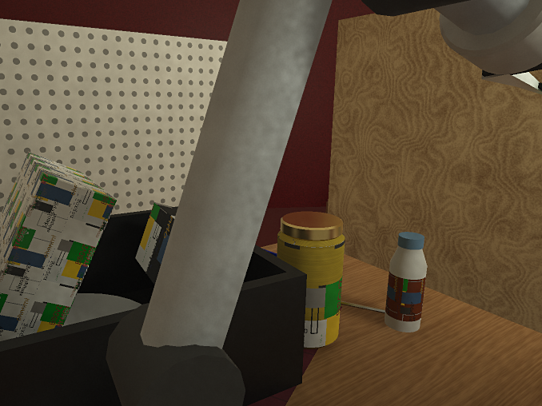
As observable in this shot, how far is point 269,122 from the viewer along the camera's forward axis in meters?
0.210

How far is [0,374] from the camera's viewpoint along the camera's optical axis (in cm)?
26.7

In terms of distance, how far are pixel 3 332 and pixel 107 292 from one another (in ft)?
0.864

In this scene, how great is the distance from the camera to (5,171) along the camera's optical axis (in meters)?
0.683

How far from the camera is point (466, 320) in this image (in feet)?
1.842

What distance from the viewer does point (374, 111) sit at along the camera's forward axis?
793 millimetres

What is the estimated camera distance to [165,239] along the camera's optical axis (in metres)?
0.483

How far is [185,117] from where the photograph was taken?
0.864 meters

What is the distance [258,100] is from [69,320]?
16.89 inches

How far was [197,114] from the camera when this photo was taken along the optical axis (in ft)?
2.884

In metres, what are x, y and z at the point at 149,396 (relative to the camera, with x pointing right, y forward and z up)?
(-0.058, 0.198, -0.093)

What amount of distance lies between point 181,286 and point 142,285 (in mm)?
433

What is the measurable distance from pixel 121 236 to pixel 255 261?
0.766 feet

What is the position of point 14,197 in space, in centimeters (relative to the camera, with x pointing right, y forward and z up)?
(-26.7, 42.4, 0.6)

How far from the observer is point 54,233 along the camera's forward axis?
0.333m

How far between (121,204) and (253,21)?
682 mm

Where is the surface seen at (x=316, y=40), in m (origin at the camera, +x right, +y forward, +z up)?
(0.024, 0.221, 0.085)

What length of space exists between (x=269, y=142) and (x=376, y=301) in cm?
45.6
